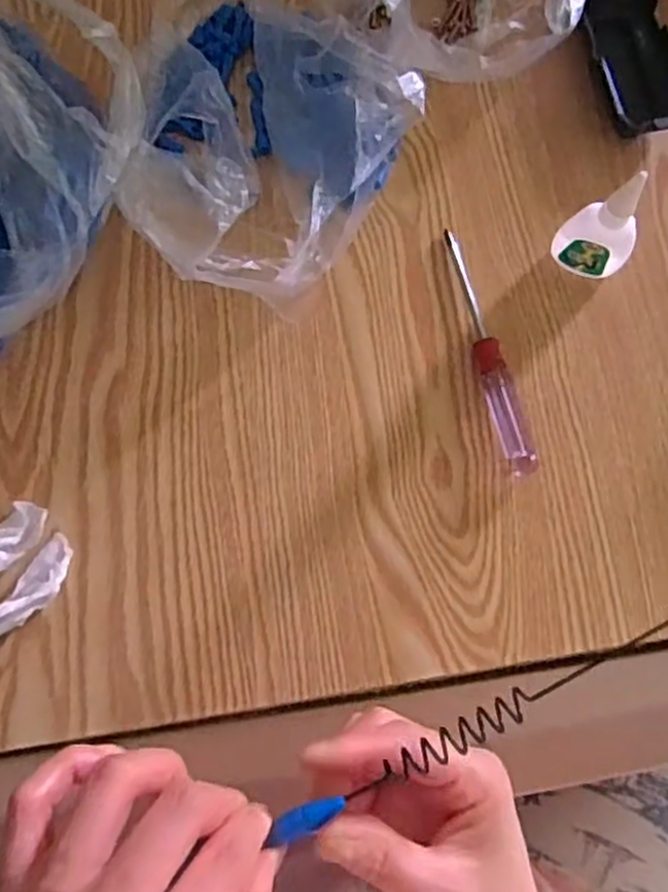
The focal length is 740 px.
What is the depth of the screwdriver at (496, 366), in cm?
42.7
